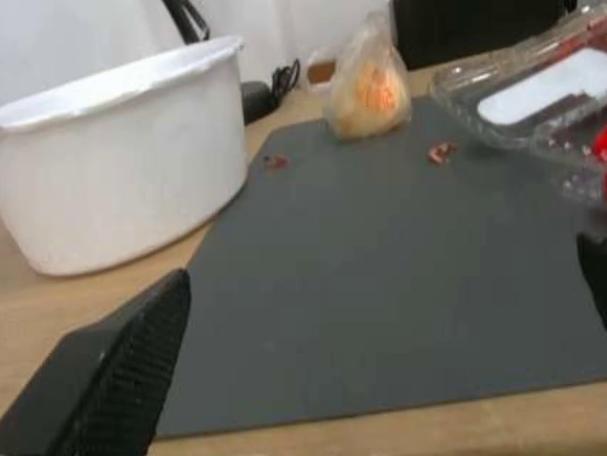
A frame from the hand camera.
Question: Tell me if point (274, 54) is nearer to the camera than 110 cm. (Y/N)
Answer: Y

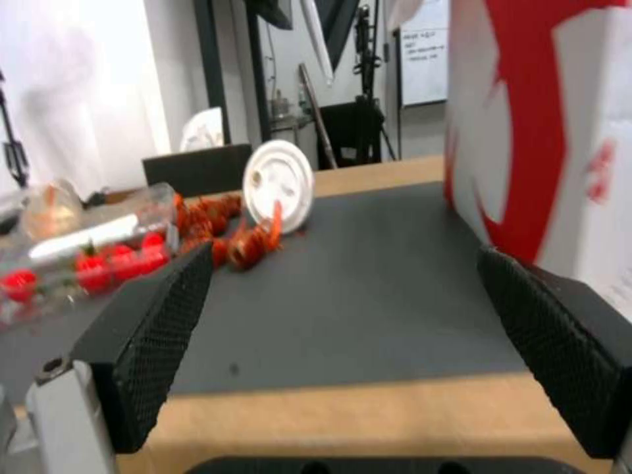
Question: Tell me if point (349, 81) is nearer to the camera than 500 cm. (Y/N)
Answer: Y

